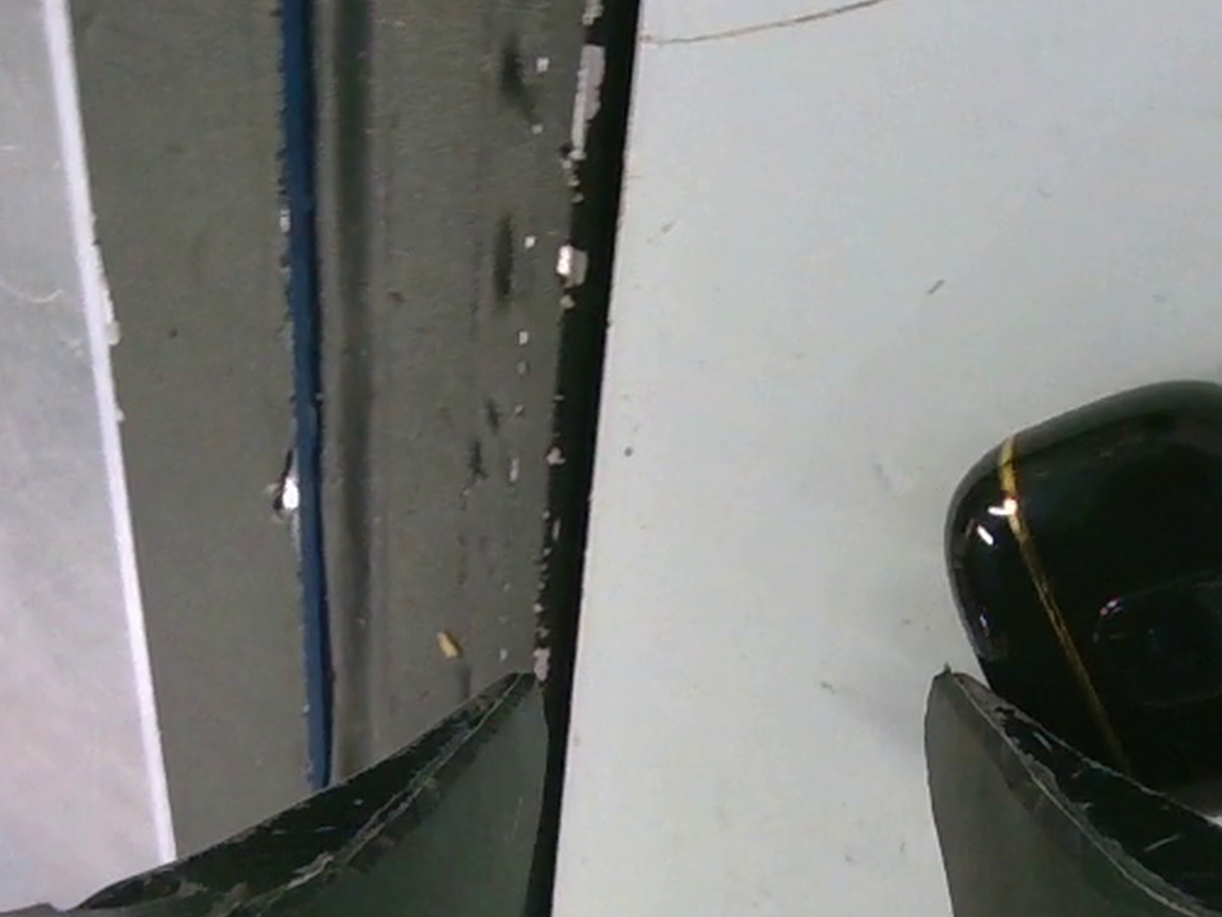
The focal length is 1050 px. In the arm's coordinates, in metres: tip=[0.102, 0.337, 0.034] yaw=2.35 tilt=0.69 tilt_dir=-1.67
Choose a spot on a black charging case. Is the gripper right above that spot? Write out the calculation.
Black charging case: at (1169, 593)
Going straight down, the gripper lands at: (805, 629)
Offset right in the image: about 0.055 m
Offset up in the image: about 0.026 m
Image right, in the arm's axes = (cos(yaw), sin(yaw)) = (cos(2.35), sin(2.35)) = (-0.703, 0.711)
Image up, in the arm's axes = (-sin(yaw), cos(yaw)) = (-0.711, -0.703)
Move = offset right * image right + offset up * image up = 0.055 * (-0.703, 0.711) + 0.026 * (-0.711, -0.703) = (-0.057, 0.021) m
Goal = tip + move = (0.102, 0.337) + (-0.057, 0.021) = (0.045, 0.358) m
Distance to move = sqrt((-0.057)^2 + 0.021^2) = 0.061 m
Lined up (within 0.02 m)? 0.061 >= 0.02, so no
